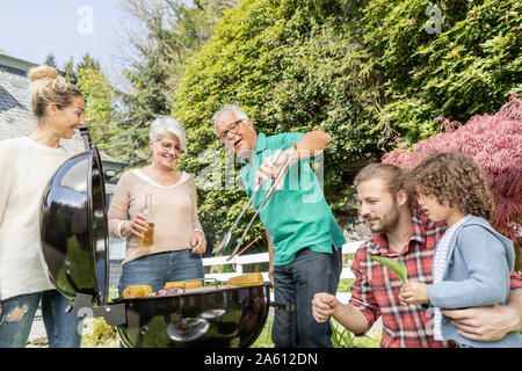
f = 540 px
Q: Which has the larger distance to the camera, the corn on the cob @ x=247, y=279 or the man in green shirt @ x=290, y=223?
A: the man in green shirt
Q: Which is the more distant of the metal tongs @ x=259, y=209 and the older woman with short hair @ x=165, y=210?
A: the older woman with short hair
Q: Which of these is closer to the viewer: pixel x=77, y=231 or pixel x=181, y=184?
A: pixel x=77, y=231
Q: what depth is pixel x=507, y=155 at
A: 3.25m
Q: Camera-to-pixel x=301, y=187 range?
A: 2.60m
